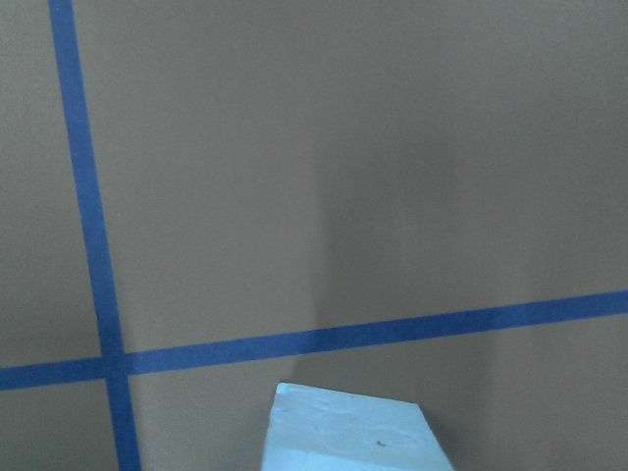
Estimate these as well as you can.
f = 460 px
Camera distance of the spot at column 600, row 273? Tell me briefly. 19.6 centimeters from the camera.
Please tell me the depth of the spot at column 153, row 314 as seen from the camera. Tell me briefly. 19.9 centimeters.
Find the depth of the spot at column 511, row 128. Tell me briefly. About 19.4 centimeters.
